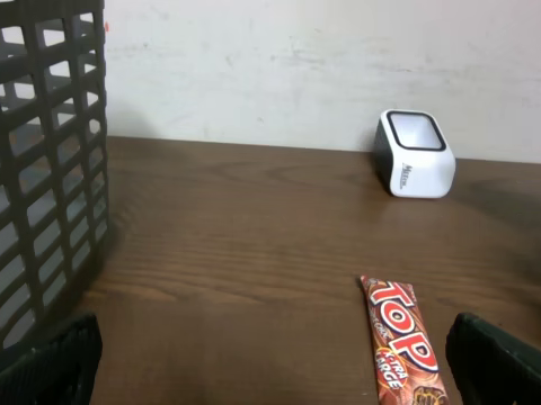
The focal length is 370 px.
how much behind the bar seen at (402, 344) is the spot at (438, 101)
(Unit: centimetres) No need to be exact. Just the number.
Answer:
31
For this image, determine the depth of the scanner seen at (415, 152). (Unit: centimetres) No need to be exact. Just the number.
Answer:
48
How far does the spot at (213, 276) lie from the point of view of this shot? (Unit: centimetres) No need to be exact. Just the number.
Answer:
35
